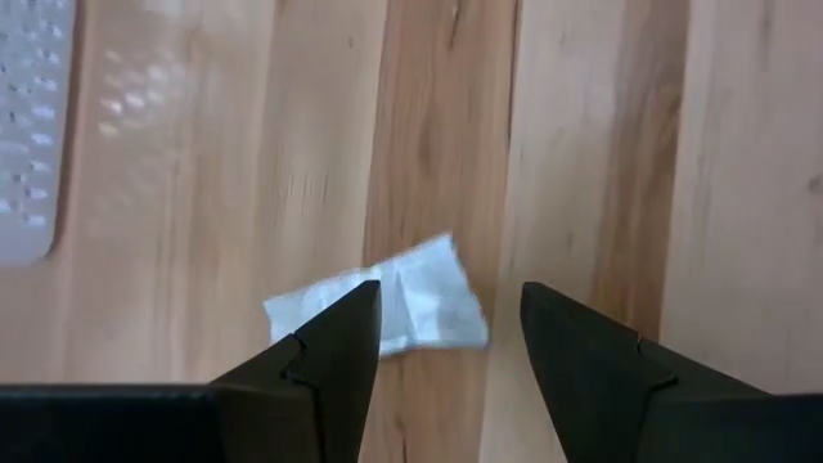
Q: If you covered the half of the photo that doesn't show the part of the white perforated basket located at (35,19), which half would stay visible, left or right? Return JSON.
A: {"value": "left"}
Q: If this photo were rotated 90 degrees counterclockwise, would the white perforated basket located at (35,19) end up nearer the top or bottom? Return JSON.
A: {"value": "bottom"}
